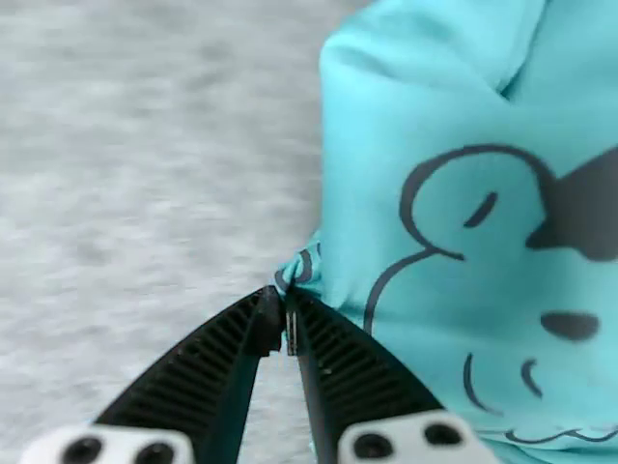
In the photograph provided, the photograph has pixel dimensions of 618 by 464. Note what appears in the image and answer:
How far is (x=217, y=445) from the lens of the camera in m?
0.082

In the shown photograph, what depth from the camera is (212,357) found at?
0.099 meters

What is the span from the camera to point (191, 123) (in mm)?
127

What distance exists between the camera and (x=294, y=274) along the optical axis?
0.145m

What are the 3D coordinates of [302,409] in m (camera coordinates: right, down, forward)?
(0.002, 0.074, 0.180)

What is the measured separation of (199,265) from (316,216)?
0.145ft

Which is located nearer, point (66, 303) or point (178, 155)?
point (178, 155)

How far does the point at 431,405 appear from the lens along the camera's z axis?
0.083 m

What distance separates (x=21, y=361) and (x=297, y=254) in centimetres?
12.0

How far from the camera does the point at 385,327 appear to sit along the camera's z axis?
0.152 meters

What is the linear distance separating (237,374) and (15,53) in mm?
104

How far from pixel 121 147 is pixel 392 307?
10.1 centimetres

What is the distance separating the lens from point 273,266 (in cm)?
14.8

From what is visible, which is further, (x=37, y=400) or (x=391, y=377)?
(x=37, y=400)

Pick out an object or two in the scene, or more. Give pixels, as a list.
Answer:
- teal shirt (454, 222)

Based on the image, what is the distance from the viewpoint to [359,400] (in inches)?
3.38

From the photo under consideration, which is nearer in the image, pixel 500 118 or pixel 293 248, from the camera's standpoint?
pixel 500 118

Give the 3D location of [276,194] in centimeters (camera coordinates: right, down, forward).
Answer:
(-0.7, -1.0, 13.7)
